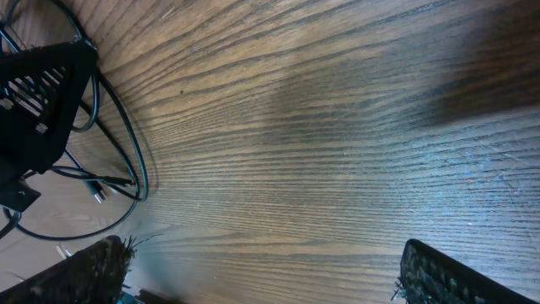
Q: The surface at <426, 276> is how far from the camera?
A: ~0.081 metres
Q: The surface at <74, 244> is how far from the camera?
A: ~0.685 metres
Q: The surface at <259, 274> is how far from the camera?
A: ~0.260 metres
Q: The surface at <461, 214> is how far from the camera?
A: ~0.125 metres
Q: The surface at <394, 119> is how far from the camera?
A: ~0.117 metres
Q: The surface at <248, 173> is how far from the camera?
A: ~0.187 metres
